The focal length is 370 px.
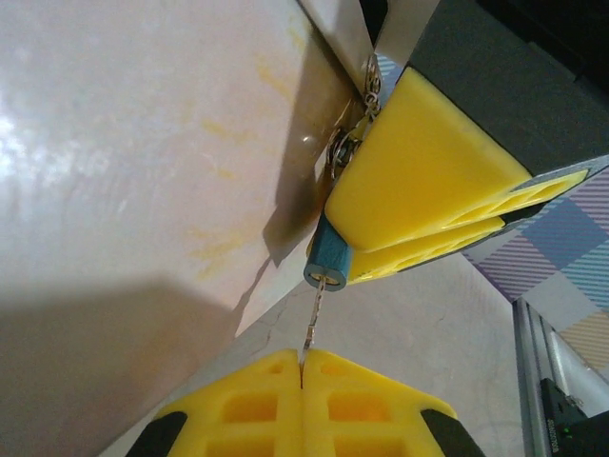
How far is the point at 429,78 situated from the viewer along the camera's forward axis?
79 millimetres

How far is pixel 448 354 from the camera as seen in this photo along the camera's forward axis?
0.367 m

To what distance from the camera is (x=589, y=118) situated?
7.0cm

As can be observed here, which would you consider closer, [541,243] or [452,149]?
[452,149]

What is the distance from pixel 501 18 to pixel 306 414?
8.5cm

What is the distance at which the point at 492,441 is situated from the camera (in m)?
0.315

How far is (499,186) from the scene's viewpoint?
7.7cm

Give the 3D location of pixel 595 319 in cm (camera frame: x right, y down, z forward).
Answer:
(49.1, 14.9, 61.2)

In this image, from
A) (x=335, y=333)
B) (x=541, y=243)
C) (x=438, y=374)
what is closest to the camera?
(x=335, y=333)

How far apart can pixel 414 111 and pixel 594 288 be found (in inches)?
27.64

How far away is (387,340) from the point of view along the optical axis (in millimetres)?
321

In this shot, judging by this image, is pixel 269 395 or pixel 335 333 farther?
pixel 335 333

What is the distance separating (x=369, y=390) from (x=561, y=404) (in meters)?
0.491

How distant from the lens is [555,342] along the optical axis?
59.3 centimetres

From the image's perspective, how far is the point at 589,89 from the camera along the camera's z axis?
69mm

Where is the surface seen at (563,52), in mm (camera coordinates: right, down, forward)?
(50, -34, 70)

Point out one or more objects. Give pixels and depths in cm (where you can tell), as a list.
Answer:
- thin metal key (314,319)
- tiny teal-blue padlock (330,259): 9.4 cm

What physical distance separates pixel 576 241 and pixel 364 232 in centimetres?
66.6
